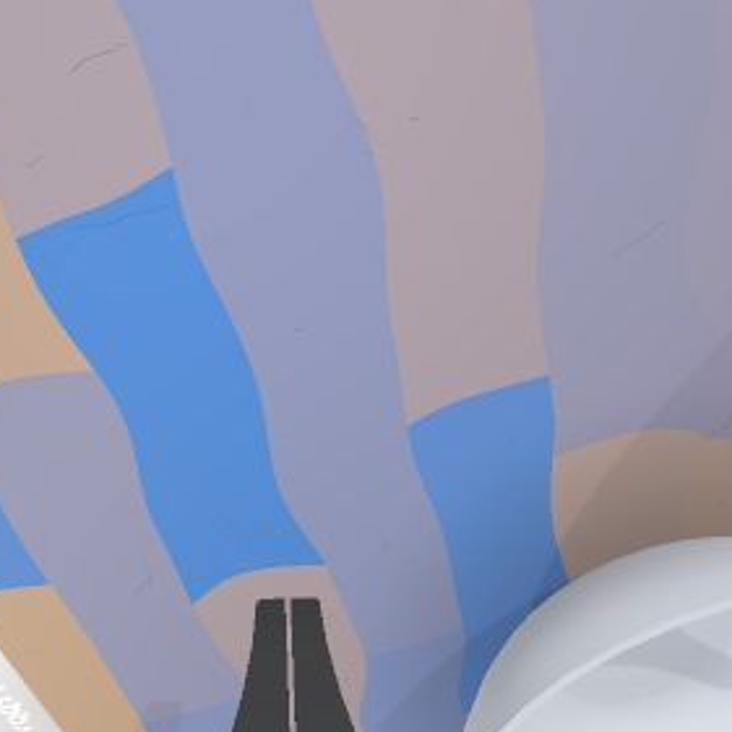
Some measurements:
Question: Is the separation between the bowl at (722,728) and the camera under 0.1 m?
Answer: no

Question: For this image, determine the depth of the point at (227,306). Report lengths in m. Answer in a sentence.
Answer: In camera coordinates, the point at (227,306) has a depth of 0.146 m.

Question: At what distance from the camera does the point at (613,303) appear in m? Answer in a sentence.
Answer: From where the picture was taken, the point at (613,303) is about 0.167 m away.

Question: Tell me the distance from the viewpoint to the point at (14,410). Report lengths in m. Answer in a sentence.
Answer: The depth of the point at (14,410) is 0.148 m.

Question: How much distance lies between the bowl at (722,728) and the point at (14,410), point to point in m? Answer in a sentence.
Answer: A straight line from the bowl at (722,728) to the point at (14,410) would be 0.258 m long.

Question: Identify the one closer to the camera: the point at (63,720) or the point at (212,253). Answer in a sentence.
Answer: Looking at the point at (63,720) and the point at (212,253), what sits nearer the lens is the point at (212,253).

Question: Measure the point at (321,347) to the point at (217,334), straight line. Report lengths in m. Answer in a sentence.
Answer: The straight-line distance between the point at (321,347) and the point at (217,334) is 0.026 m.

